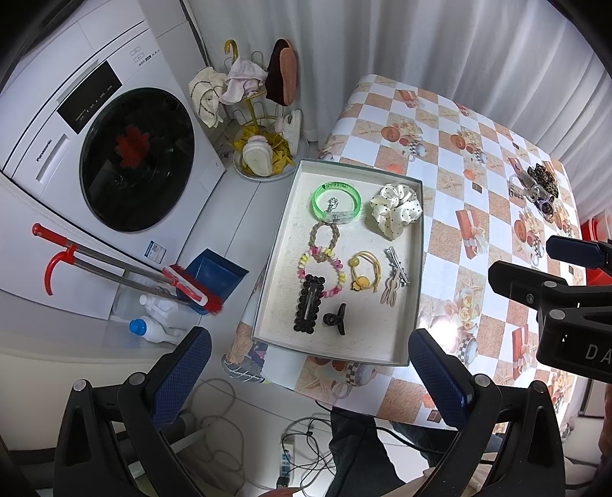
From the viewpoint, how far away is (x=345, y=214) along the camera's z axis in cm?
34.7

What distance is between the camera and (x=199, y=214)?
41.58 inches

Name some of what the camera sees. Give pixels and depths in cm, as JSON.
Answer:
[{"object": "tray", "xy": [415, 275], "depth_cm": 31.8}]

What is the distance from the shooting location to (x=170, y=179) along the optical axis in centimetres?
74.4

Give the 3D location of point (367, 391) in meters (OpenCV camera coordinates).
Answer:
(0.084, 0.185, 0.292)

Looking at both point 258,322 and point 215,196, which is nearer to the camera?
point 258,322

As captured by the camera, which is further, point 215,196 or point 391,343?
point 215,196

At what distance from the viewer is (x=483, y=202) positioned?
37.1cm

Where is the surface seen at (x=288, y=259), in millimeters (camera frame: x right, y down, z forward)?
(-30, -2, 355)

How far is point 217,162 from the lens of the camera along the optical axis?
1.01 m

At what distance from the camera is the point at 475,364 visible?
0.934 feet

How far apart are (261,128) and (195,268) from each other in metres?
0.77

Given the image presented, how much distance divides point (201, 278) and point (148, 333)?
341 mm

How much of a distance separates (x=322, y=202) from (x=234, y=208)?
0.79 metres

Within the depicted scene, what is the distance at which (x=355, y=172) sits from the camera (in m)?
0.37

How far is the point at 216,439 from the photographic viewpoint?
0.74m

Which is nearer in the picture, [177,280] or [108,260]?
[108,260]

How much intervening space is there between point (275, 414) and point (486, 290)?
839 millimetres
